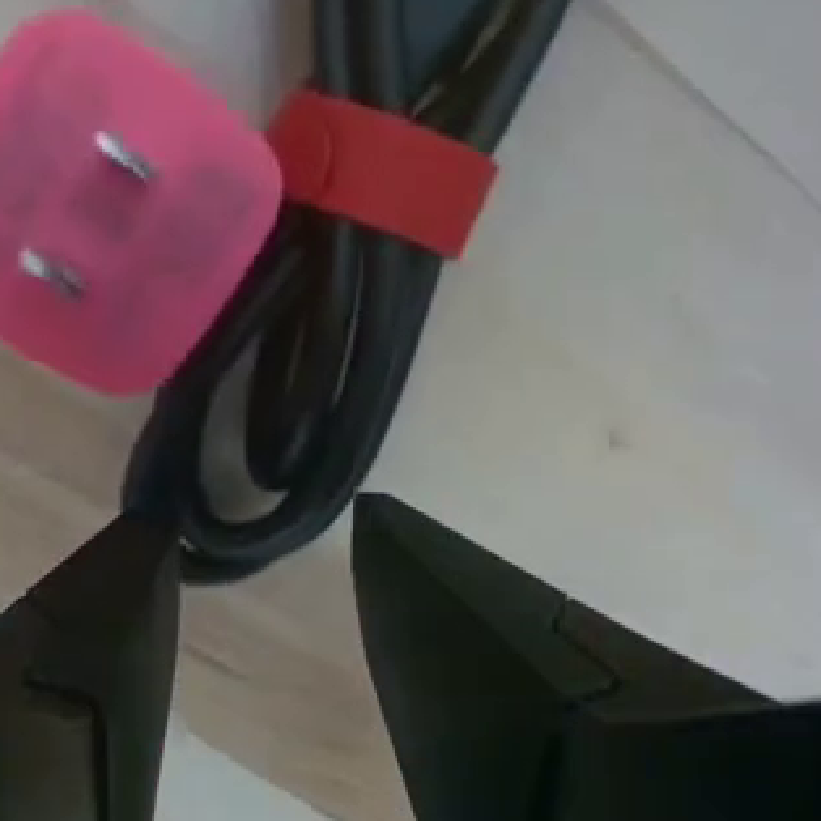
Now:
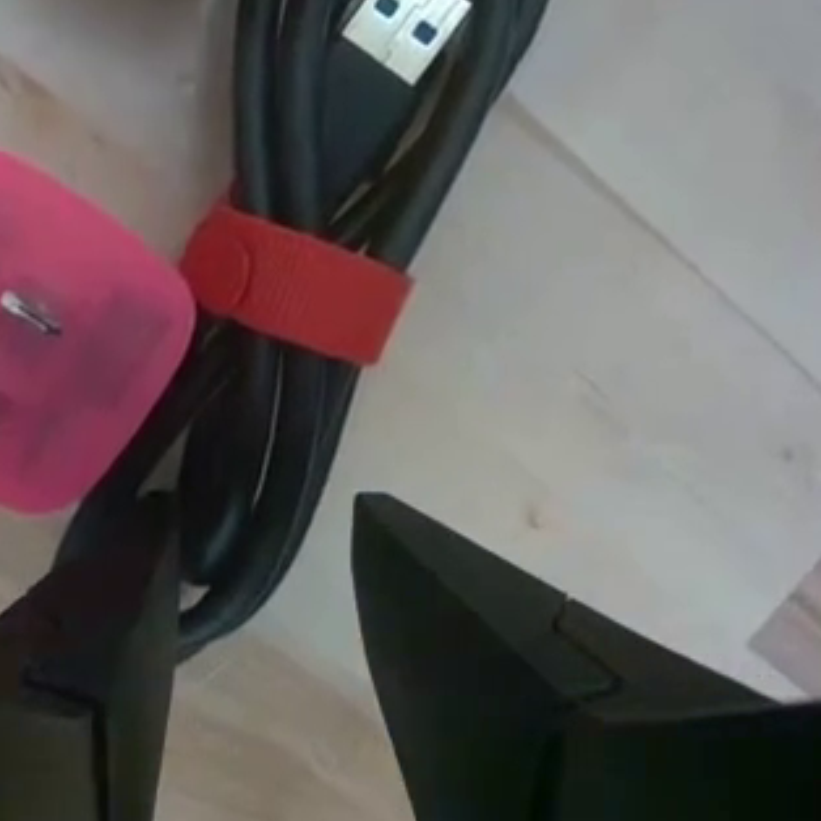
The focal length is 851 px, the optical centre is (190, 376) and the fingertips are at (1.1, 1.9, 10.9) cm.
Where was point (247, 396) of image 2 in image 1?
[326, 291]
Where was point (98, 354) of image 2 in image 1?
[184, 221]
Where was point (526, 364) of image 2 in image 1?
[610, 274]
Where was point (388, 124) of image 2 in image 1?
[471, 5]
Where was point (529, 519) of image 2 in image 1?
[610, 437]
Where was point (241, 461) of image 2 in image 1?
[321, 357]
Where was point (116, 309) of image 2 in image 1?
[202, 176]
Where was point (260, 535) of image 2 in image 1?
[338, 432]
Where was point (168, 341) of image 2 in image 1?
[253, 217]
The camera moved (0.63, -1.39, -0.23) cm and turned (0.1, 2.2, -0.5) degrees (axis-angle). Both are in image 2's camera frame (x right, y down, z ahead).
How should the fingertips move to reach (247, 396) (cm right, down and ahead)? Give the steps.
In image 1: (326, 291)
Lens distortion: small
Corrected for the turn = (326, 291) rotated by (-0.1, -2.2, 0.5) degrees = (293, 294)
Disparity in y = 294 − 396 = -102 px
Pixels from centre = 294 − 376 = -82 px
Depth = (focal length × move down − pixels from centre × move ahead) ÷ disparity = (851 × (-1.39) − (-82) × (-0.23)) ÷ (-102) = (-1182.89 − 18.86) ÷ (-102) = -1201.75 ÷ (-102) = 11.8 cm
Right of the camera = (x − centre x) × depth ÷ focal length = (247 − 190) × 11.8 ÷ 851 = 0.8 cm
Down from the camera = (y − centre y) × depth ÷ focal length = (396 − 376) × 11.8 ÷ 851 = 0.3 cm
Offset = (right, down, depth) − fingertips = (0.8, 0.3, 11.8) − (1.1, 1.9, 10.9) = (-0.3, -1.6, 0.9) cm
Between the fingers? maybe
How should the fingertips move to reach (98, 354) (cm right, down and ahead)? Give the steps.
In image 1: (184, 221)
Lens distortion: small
Corrected for the turn = (184, 221) rotated by (-0.1, -2.2, 0.5) degrees = (153, 222)
Disparity in y = 222 − 354 = -132 px
Pixels from centre = 222 − 376 = -154 px
Depth = (focal length × move down − pixels from centre × move ahead) ÷ disparity = (851 × (-1.39) − (-154) × (-0.23)) ÷ (-132) = (-1182.89 − 35.42) ÷ (-132) = -1218.31 ÷ (-132) = 9.2 cm
Right of the camera = (x − centre x) × depth ÷ focal length = (98 − 190) × 9.2 ÷ 851 = -1.0 cm
Down from the camera = (y − centre y) × depth ÷ focal length = (354 − 376) × 9.2 ÷ 851 = -0.2 cm
Offset = (right, down, depth) − fingertips = (-1.0, -0.2, 9.2) − (1.1, 1.9, 10.9) = (-2.1, -2.1, -1.7) cm
Between the fingers? no
